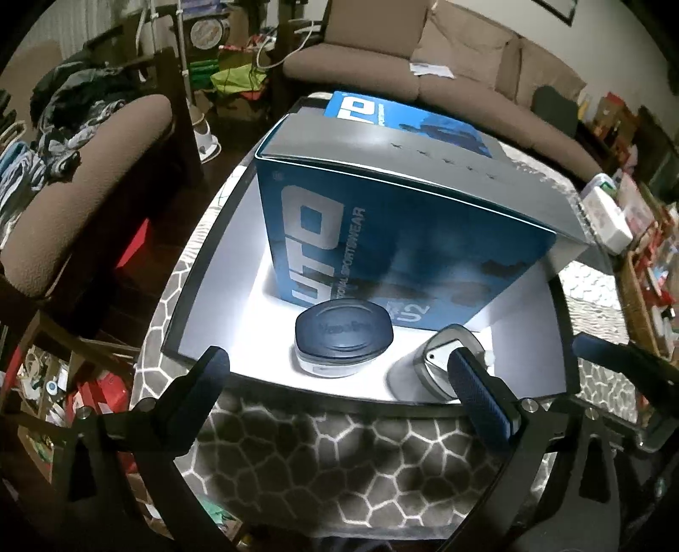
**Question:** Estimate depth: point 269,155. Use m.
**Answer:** about 0.12 metres

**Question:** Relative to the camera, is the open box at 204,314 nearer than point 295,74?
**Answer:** yes

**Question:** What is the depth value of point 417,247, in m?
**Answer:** about 0.16 metres

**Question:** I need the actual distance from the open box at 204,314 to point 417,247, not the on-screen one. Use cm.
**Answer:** about 15 centimetres

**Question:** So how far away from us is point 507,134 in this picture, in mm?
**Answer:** about 893 millimetres

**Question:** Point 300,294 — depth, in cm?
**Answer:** about 24 centimetres

